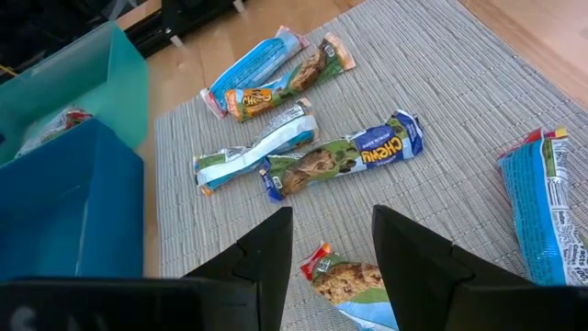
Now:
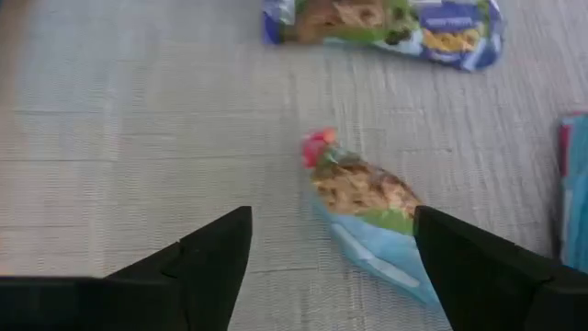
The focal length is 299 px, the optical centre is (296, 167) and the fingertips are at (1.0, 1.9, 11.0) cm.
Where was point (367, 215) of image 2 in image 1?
[358, 298]
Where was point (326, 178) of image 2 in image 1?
[320, 285]
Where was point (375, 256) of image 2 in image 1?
[375, 322]
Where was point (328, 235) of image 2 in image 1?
[339, 321]
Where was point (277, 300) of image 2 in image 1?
out of view
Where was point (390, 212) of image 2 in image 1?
[372, 291]
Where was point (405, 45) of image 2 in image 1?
[354, 168]
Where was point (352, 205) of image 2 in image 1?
[345, 295]
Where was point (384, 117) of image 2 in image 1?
[363, 217]
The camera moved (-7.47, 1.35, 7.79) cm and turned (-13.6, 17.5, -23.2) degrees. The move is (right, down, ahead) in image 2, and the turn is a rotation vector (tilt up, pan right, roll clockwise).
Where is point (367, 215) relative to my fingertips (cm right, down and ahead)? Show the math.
Match in image 1: (358, 298)
Lens distortion: small
Corrected for the turn = (358, 298) rotated by (13.6, -17.5, 23.2) degrees = (227, 217)
Shift in x = 227 - 367 = -140 px
Pixels from centre = 227 - 296 = -69 px
Depth = (focal length * move right - pixels from centre * move ahead) / shift = (299 * (-7.47) - (-69) * 7.79) / (-140) = (-2233.53 - (-537.51)) / (-140) = -1696.02 / (-140) = 12.1 cm
Right of the camera = (x - centre x) * depth / focal length = (367 - 296) * 12.1 / 299 = 2.9 cm
Down from the camera = (y - centre y) * depth / focal length = (215 - 167) * 12.1 / 299 = 1.9 cm
Offset = (right, down, depth) - fingertips = (2.9, 1.9, 12.1) - (1.0, 1.9, 11.0) = (1.9, 0.0, 1.1) cm
Between the fingers? maybe
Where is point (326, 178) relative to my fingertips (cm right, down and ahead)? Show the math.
Match in image 1: (320, 285)
Lens distortion: small
Corrected for the turn = (320, 285) rotated by (13.6, -17.5, 23.2) degrees = (197, 195)
Shift in x = 197 - 326 = -129 px
Pixels from centre = 197 - 296 = -99 px
Depth = (focal length * move right - pixels from centre * move ahead) / shift = (299 * (-7.47) - (-99) * 7.79) / (-129) = (-2233.53 - (-771.21)) / (-129) = -1462.32 / (-129) = 11.3 cm
Right of the camera = (x - centre x) * depth / focal length = (326 - 296) * 11.3 / 299 = 1.1 cm
Down from the camera = (y - centre y) * depth / focal length = (178 - 167) * 11.3 / 299 = 0.4 cm
Offset = (right, down, depth) - fingertips = (1.1, 0.4, 11.3) - (1.0, 1.9, 11.0) = (0.1, -1.5, 0.3) cm
Between the fingers? maybe
